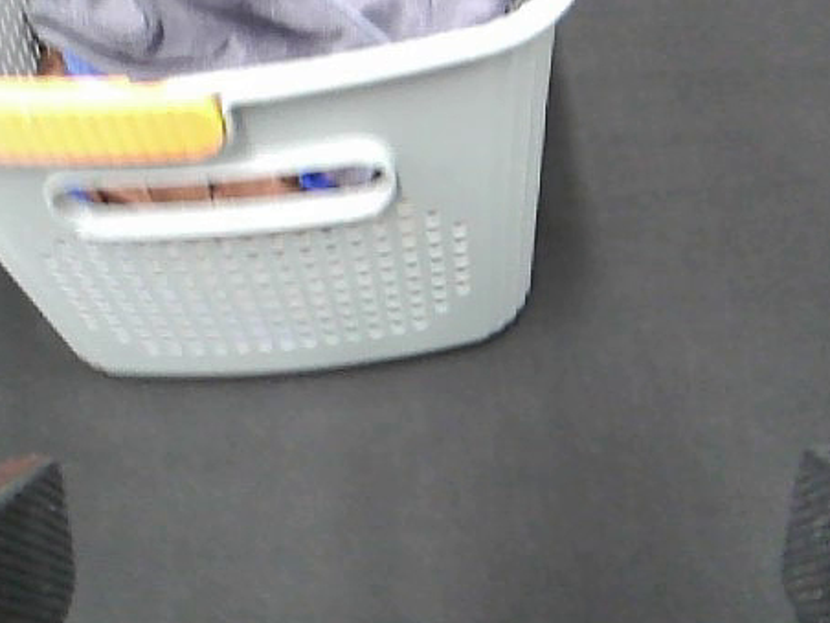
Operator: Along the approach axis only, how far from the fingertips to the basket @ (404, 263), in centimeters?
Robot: Around 24.5 centimeters
